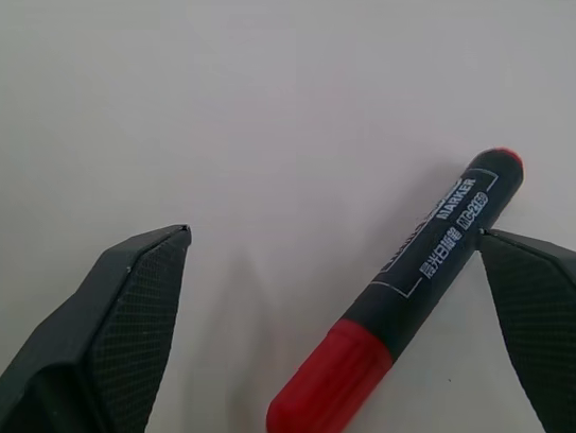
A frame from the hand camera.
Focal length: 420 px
- Can you tell if the red marker at (402, 296) is closer to the camera than point (475, 168)?
- yep
- Now determine: point (575, 307) or point (308, 300), which is farther from the camera?
- point (308, 300)
- Work out how far point (544, 258) is from the camera's viewpoint.
- 2.9 in
- What's the distance from my viewpoint to point (557, 292)?
- 2.8 in
- Could you estimate how far point (507, 184) is from the camera?
- 5.3 in
- Can you tell how far point (307, 395) is from the camera?
- 3.7 in
